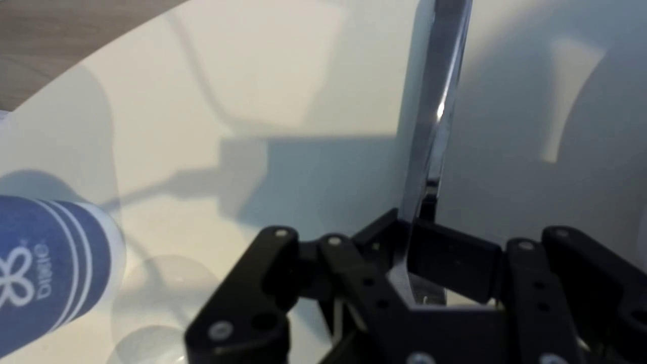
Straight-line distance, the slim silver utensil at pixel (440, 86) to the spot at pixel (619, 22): 84 mm.
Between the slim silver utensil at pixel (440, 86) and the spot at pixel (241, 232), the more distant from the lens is the spot at pixel (241, 232).
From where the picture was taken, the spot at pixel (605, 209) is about 159 mm away.
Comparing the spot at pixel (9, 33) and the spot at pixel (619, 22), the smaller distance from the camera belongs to the spot at pixel (619, 22).
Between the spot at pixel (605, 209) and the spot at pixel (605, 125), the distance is 36 mm.
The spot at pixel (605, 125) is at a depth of 160 mm.
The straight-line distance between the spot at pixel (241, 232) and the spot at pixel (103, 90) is 116 mm.
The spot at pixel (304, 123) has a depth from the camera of 187 mm.
